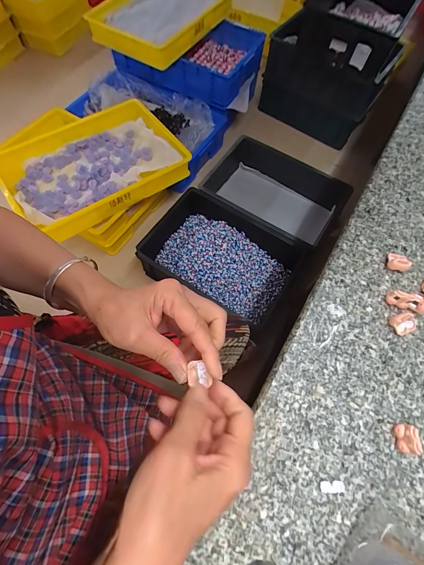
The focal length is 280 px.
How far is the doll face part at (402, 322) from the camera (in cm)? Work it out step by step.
Edge pixels: (389, 325), (413, 314)
Actual span ≈ 2.9 cm
Span in the image = √((413 − 389)² + (325 − 314)²) = 26 px
Depth = focal length × actual span / span in the image = 280 × 2.9 / 26 = 31.2 cm
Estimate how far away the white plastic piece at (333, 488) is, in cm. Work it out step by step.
Edge pixels: (319, 487), (344, 486)
Actual span ≈ 2.2 cm
Span in the image = √((344 − 319)² + (487 − 486)²) = 25 px
Depth = focal length × actual span / span in the image = 280 × 2.2 / 25 = 24.6 cm
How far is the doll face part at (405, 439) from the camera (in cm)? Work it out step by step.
Edge pixels: (407, 424), (407, 454)
Actual span ≈ 2.7 cm
Span in the image = 454 − 424 = 30 px
Depth = focal length × actual span / span in the image = 280 × 2.7 / 30 = 25.2 cm
